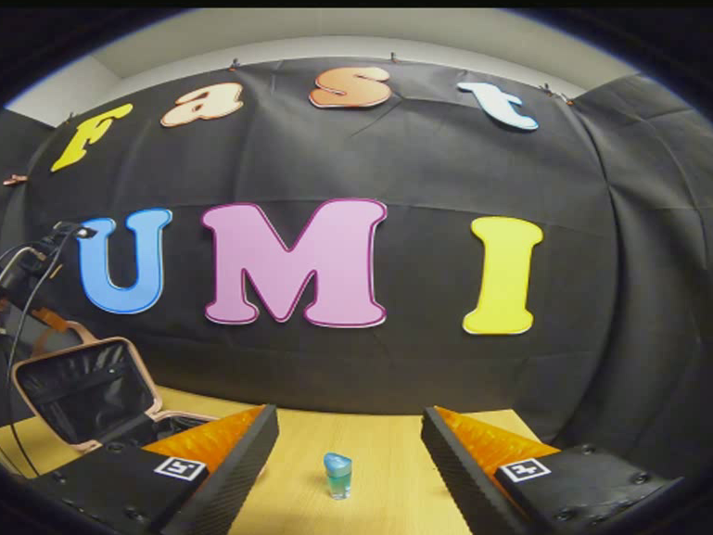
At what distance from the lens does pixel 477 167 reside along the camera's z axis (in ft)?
1.676

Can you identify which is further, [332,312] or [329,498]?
[332,312]

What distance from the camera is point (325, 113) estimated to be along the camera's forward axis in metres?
0.515

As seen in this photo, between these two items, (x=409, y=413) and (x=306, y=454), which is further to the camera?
(x=409, y=413)

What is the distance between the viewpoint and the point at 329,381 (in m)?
0.544

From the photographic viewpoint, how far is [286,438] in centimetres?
47.0

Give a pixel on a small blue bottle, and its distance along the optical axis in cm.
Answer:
[337, 474], 24.4 cm

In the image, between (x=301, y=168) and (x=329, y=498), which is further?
(x=301, y=168)

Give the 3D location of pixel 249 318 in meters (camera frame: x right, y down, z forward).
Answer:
(-0.215, 0.111, 0.530)

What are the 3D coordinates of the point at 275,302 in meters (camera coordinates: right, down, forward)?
(-0.155, 0.074, 0.524)

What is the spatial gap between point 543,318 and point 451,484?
59.6 centimetres

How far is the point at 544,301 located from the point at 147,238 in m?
0.932

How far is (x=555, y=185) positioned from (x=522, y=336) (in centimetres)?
42.6

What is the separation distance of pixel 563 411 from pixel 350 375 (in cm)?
67.9

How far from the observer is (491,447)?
0.253ft

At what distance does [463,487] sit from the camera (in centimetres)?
6.1

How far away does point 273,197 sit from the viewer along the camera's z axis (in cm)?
51.4

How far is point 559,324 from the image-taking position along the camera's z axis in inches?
20.50
